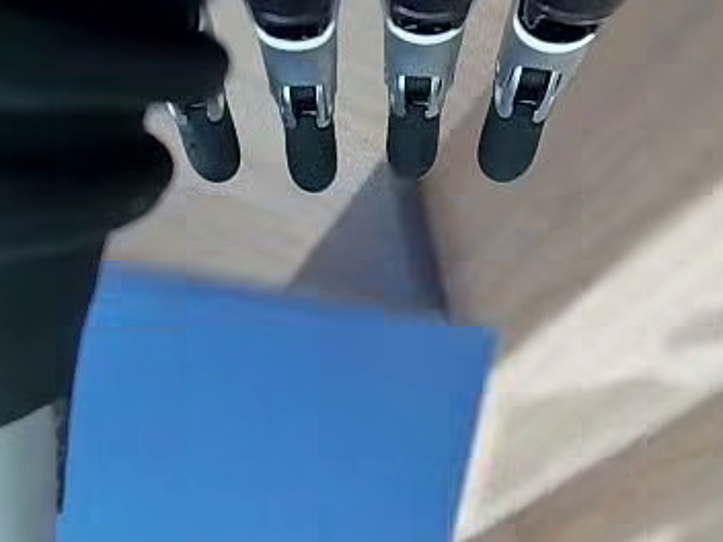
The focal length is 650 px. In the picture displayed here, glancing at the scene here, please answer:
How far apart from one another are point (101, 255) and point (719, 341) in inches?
13.21

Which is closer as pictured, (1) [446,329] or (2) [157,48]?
(2) [157,48]

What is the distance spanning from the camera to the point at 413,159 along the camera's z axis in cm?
18.4

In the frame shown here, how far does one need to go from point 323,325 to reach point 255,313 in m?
0.02

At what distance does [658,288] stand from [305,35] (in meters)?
0.29

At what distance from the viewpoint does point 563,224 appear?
0.43m

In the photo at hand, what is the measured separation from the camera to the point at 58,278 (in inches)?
2.32

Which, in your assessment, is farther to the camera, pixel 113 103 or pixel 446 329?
pixel 446 329

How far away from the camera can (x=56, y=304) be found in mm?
62

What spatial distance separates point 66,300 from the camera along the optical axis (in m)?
0.06

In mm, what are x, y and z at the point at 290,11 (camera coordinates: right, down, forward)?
(-14, -50, 131)

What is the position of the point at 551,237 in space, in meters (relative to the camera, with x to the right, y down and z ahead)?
(0.119, -0.021, 0.435)

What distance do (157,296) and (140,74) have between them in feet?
0.44

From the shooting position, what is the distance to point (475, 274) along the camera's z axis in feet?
1.56

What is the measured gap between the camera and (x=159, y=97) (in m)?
0.06

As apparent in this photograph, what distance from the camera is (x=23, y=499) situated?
0.250 ft

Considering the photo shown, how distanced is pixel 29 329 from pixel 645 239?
374 millimetres

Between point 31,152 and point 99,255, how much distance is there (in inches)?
0.83

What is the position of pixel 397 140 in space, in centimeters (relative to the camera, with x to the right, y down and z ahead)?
(0.9, -3.5, 18.4)

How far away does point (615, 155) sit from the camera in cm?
41.8
